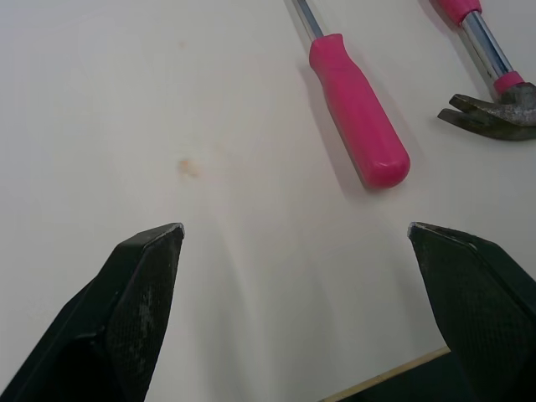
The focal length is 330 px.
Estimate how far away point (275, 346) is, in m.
0.14
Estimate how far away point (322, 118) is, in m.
0.17
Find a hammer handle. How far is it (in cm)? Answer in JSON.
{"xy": [378, 154], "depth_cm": 14.7}
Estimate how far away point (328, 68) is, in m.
0.17
